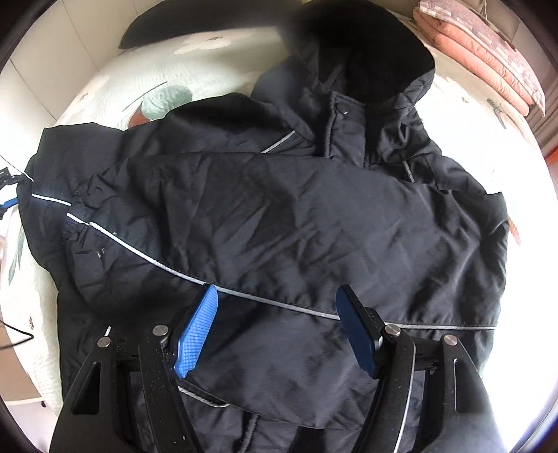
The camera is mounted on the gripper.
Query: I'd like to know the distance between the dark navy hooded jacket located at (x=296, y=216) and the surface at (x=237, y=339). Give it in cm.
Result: 9.3 cm
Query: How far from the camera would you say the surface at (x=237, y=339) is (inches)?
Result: 4.8 in
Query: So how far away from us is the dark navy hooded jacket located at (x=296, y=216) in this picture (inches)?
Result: 5.9 in
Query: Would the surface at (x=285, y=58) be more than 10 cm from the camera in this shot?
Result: yes
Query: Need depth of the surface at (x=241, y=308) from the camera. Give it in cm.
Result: 13.3 cm
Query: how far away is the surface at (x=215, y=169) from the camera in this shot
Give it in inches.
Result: 6.4 in
